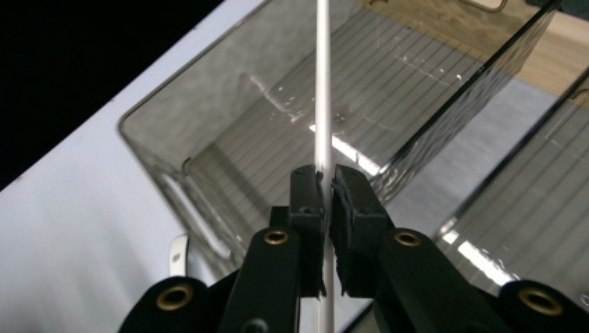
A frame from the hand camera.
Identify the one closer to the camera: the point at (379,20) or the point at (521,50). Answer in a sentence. Of the point at (521,50) and the point at (379,20), the one nearer the lens is the point at (521,50).
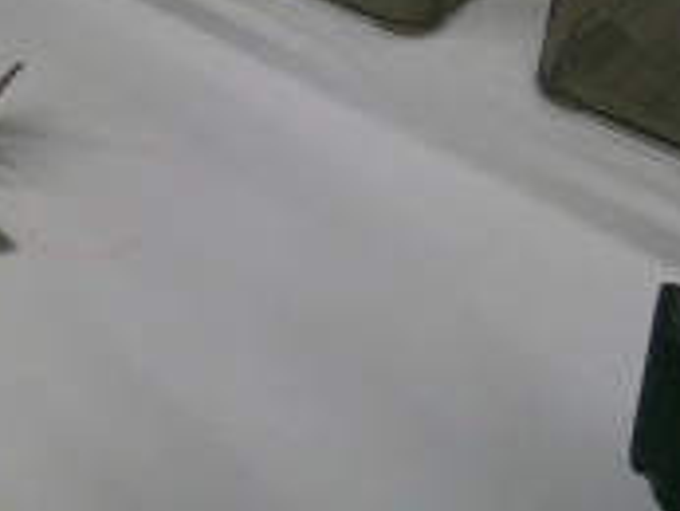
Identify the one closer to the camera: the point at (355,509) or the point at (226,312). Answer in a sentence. Of the point at (226,312) and the point at (355,509), the one nearer the lens is the point at (355,509).
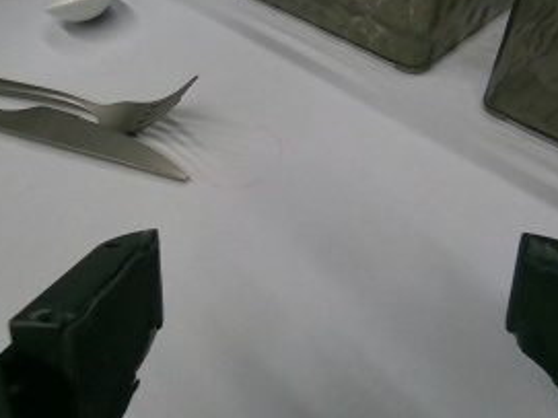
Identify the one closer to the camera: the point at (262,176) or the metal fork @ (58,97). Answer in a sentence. Of the metal fork @ (58,97) and the point at (262,176), the one nearer the lens is the point at (262,176).
